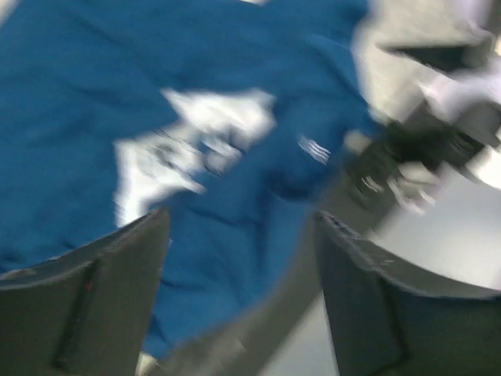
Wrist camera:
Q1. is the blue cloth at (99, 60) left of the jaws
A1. Yes.

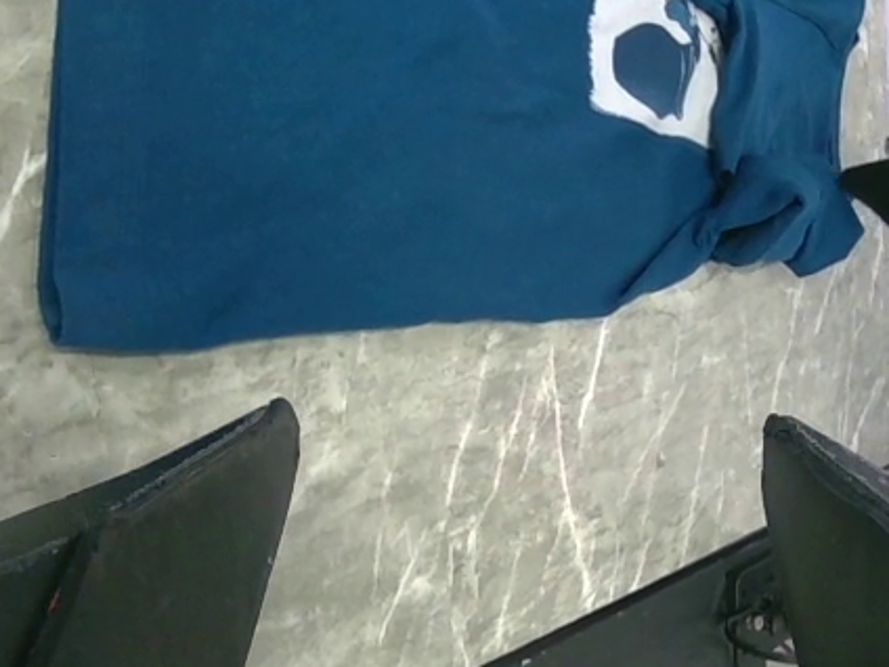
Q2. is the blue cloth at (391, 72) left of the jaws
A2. Yes.

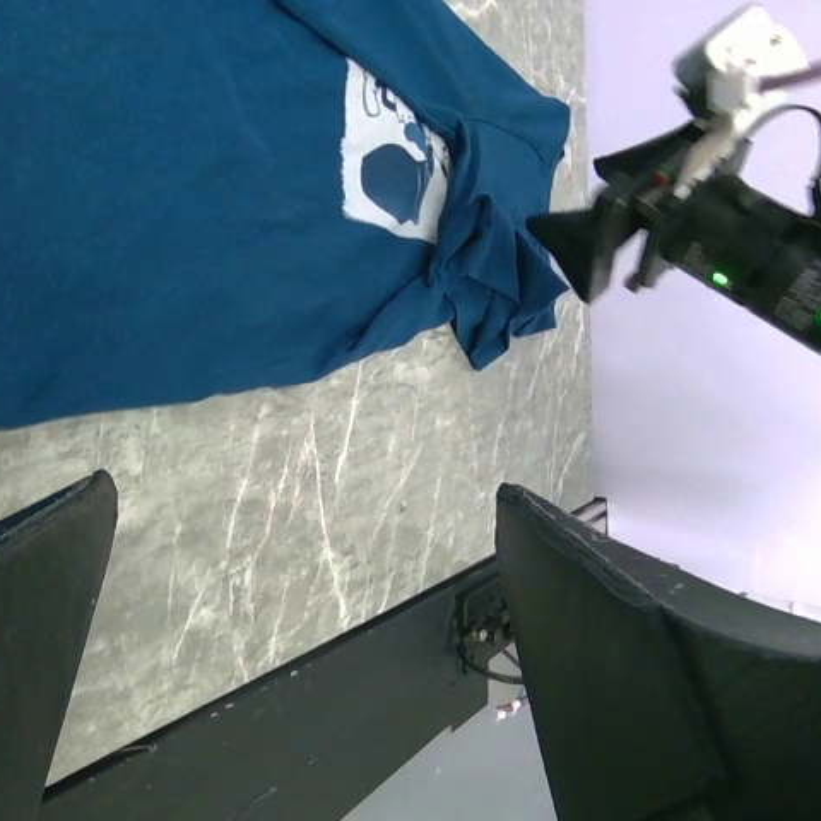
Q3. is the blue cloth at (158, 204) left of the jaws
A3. Yes.

